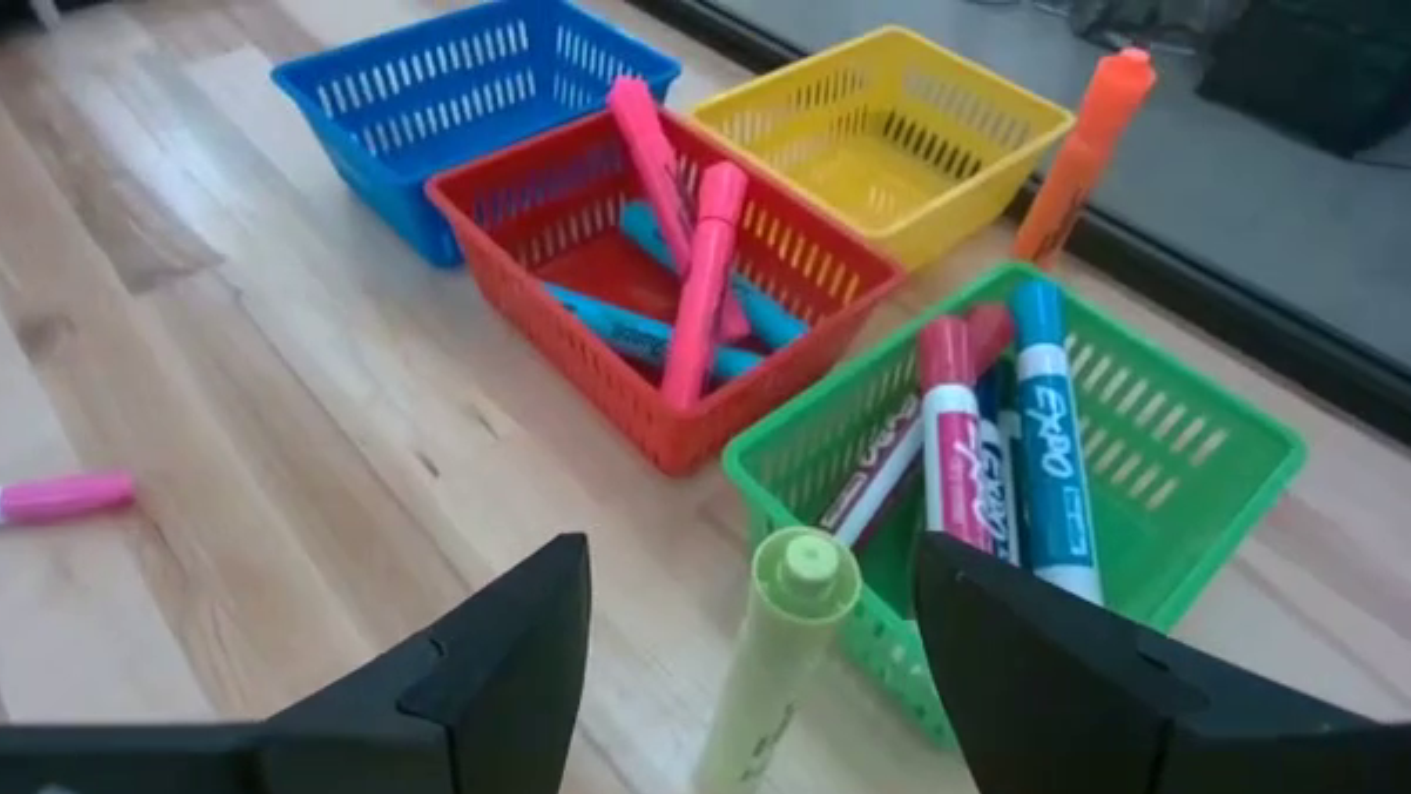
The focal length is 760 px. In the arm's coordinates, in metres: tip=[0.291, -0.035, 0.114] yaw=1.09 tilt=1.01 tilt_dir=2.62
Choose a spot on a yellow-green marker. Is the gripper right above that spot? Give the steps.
Yellow-green marker: at (764, 658)
Where the gripper would land: (680, 780)
Gap right in the picture ≈ 0.008 m
Gap up in the picture ≈ -0.002 m
Picture right, in the arm's axes = (cos(yaw), sin(yaw)) = (cos(1.09), sin(1.09)) = (0.462, 0.887)
Picture up, in the arm's axes = (-sin(yaw), cos(yaw)) = (-0.887, 0.462)
Move = gap right × picture right + gap up × picture up = 0.008 × (0.462, 0.887) + (-0.002) × (-0.887, 0.462) = (0.005, 0.006) m
Goal = tip + move = (0.291, -0.035) + (0.005, 0.006) = (0.296, -0.029) m
Distance to move = √(0.005² + 0.006²) = 0.008 m
Lined up (within 0.02 m)? 0.008 < 0.02, so yes
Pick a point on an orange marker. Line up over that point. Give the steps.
Orange marker: at (1081, 153)
Where the gripper would land: (680, 780)
Gap right in the picture ≈ 0.137 m
Gap up in the picture ≈ 0.191 m
Picture right, in the arm's axes = (cos(yaw), sin(yaw)) = (cos(1.09), sin(1.09)) = (0.462, 0.887)
Picture up, in the arm's axes = (-sin(yaw), cos(yaw)) = (-0.887, 0.462)
Move = gap right × picture right + gap up × picture up = 0.137 × (0.462, 0.887) + 0.191 × (-0.887, 0.462) = (-0.106, 0.210) m
Goal = tip + move = (0.291, -0.035) + (-0.106, 0.210) = (0.185, 0.175) m
Distance to move = √((-0.106)² + 0.210²) = 0.235 m
Lined up before the move (within 0.02 m)? 0.235 ≥ 0.02, so no
